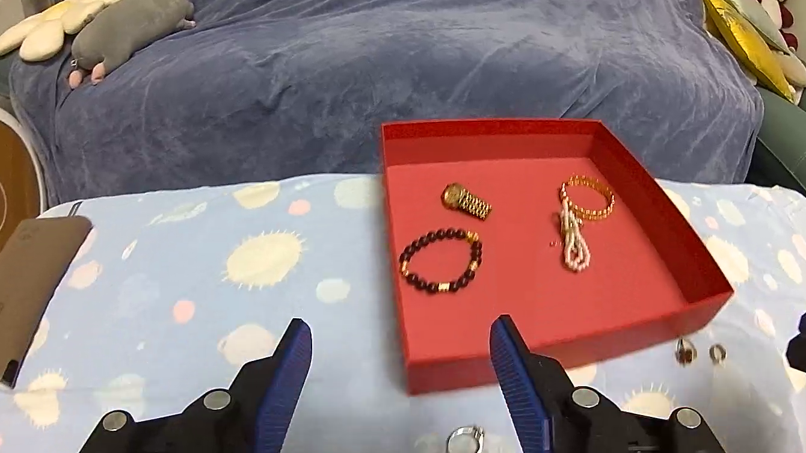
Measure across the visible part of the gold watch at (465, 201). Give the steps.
True size: about 4.6 cm
Edge pixels: (443, 190), (489, 214)
Apparent size = sqrt((489 - 443)^2 + (214 - 190)^2) = 52 px
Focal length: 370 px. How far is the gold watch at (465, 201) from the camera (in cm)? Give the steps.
Distance = focal length * true size / apparent size = 370 * 4.6 / 52 = 32.7 cm
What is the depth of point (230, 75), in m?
0.67
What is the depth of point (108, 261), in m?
0.27
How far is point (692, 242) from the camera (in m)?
0.23
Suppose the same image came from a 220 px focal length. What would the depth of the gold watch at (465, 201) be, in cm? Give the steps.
Distance = focal length * true size / apparent size = 220 * 4.6 / 52 = 19.5 cm
